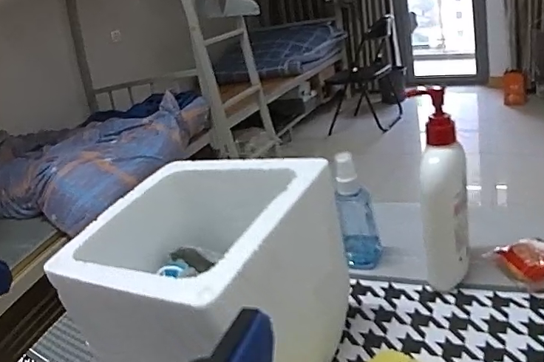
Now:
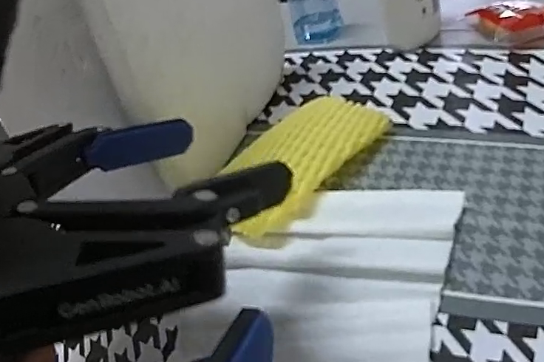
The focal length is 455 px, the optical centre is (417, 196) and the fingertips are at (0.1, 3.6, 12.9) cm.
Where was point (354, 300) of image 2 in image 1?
out of view
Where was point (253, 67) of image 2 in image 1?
[331, 322]
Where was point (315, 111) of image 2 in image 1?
out of view
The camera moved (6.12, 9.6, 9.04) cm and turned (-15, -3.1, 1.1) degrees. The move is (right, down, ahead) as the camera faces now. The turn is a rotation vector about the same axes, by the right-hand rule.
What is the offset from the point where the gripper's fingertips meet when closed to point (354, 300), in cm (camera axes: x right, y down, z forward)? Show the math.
Match in image 1: out of view, so can't triangulate
Depth by eye ≈ 18.7 cm
Right of the camera ≈ -2.7 cm
Down from the camera ≈ 4.4 cm
Offset = (right, down, depth) - fingertips = (-2.7, 4.4, 18.7) - (0.1, 3.6, 12.9) = (-2.8, 0.8, 5.8) cm
Between the fingers? no
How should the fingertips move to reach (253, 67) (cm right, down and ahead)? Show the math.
Match in image 1: (331, 322)
Lens distortion: too large to triangulate
Depth by eye ≈ 29.3 cm
Right of the camera ≈ -11.5 cm
Down from the camera ≈ -9.0 cm
Offset = (right, down, depth) - fingertips = (-11.5, -9.0, 29.3) - (0.1, 3.6, 12.9) = (-11.6, -12.6, 16.4) cm
Between the fingers? no
